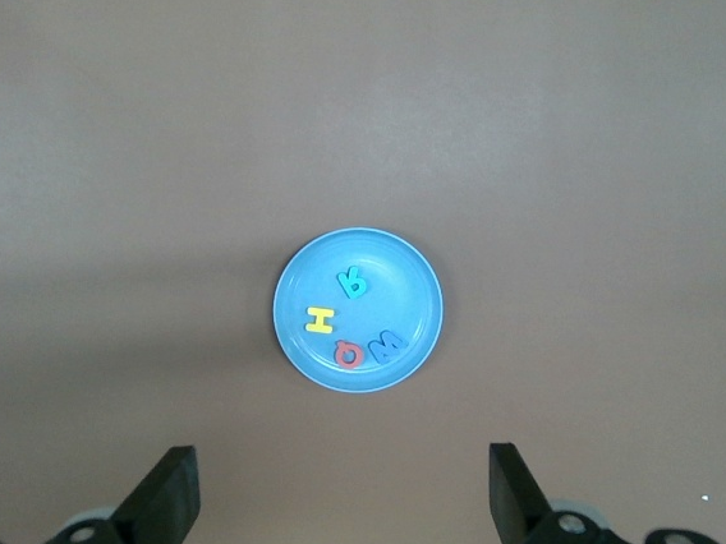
What is the remaining forward travel for the fingers to reach the blue plate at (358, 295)? Use metres. Roughly is fine. Format: JSON Answer: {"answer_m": 0.43}
